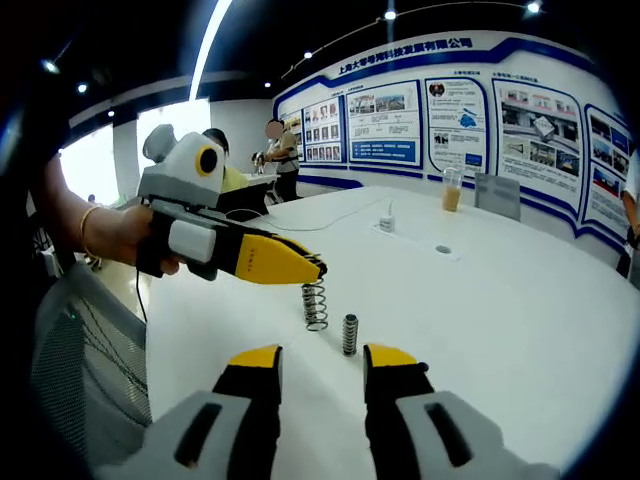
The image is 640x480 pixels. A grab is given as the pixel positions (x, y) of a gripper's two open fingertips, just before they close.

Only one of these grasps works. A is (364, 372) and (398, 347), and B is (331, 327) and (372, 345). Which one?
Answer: B

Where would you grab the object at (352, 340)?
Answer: [[335, 330], [366, 342]]

